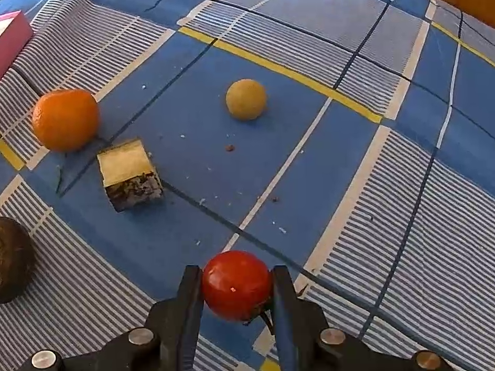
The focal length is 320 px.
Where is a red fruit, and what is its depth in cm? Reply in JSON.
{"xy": [237, 286], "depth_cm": 10.7}
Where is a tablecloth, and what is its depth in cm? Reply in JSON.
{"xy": [426, 189], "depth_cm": 16.4}
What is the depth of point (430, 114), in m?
0.186
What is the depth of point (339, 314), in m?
0.137
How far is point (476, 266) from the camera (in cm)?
14.2
